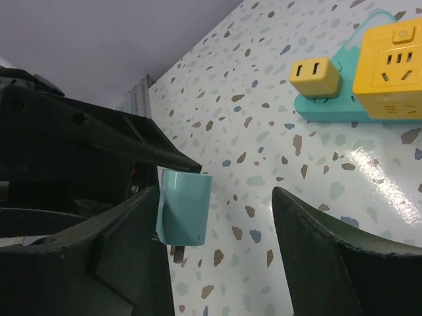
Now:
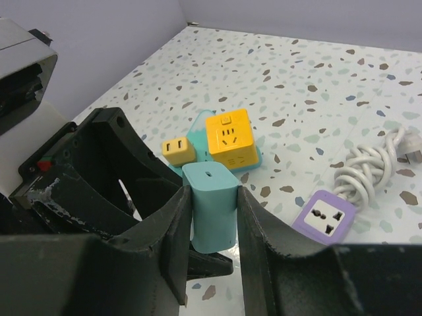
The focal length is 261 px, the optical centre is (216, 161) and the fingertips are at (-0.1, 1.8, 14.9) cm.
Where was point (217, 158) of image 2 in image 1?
[365, 101]
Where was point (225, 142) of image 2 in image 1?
[386, 77]
